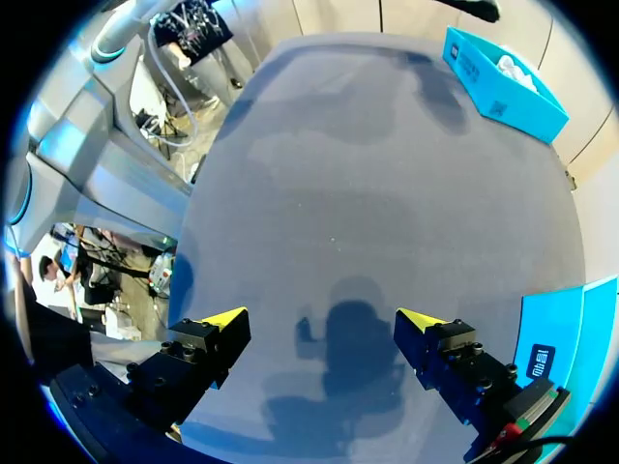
[request] quick q: point (420, 78) under 7 inches from the cam?
[reply] No
[request] Is point (248, 357) less than 20 inches from the camera?
[reply] Yes
[request] Which lies at the greater depth: point (197, 160) or point (439, 326)?
[reply] I'd go with point (197, 160).
